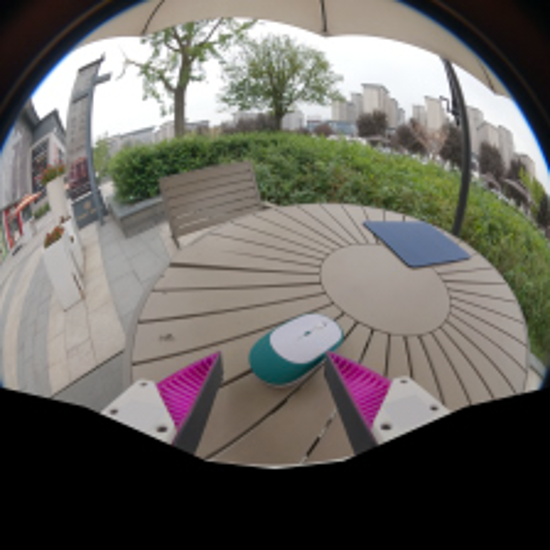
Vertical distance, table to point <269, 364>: 2.4 centimeters
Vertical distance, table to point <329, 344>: 2.2 centimeters
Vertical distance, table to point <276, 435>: 0.0 centimeters
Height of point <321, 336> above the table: 2.3 centimeters
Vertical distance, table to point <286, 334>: 2.6 centimeters
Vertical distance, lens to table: 19.0 centimeters
